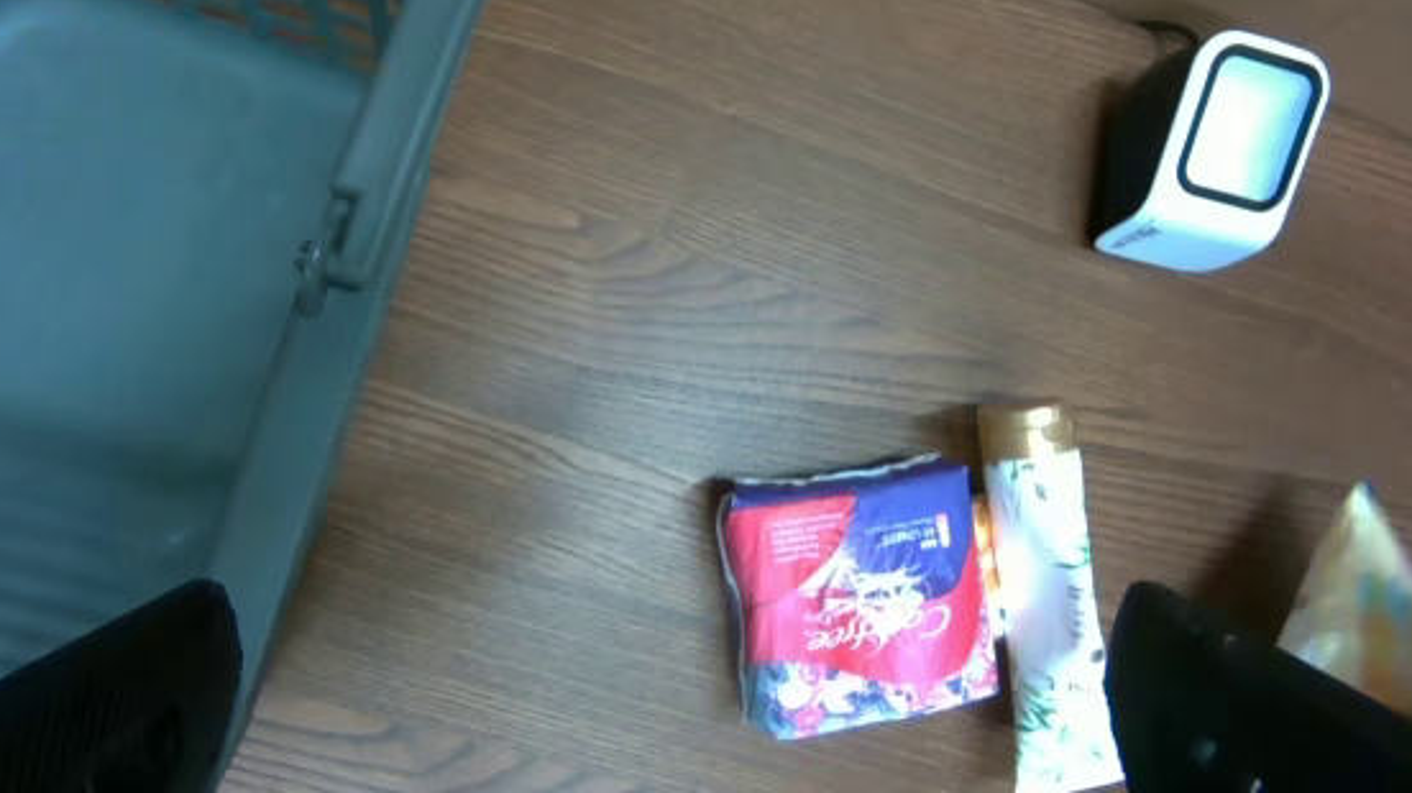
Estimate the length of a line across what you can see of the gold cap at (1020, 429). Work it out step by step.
True span ≈ 4.7 cm
Edges: (981, 434), (1072, 424)
Apparent span = √((1072 - 981)² + (434 - 424)²) = 92 px
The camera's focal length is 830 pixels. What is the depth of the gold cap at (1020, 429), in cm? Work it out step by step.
Depth = focal length · true span / apparent span = 830 · 4.7 / 92 = 42.4 cm
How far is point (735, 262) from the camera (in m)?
0.483
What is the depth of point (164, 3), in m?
0.407
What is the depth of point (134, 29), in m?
0.410
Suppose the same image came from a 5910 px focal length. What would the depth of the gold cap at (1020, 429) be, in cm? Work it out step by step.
Depth = focal length · true span / apparent span = 5910 · 4.7 / 92 = 301.9 cm
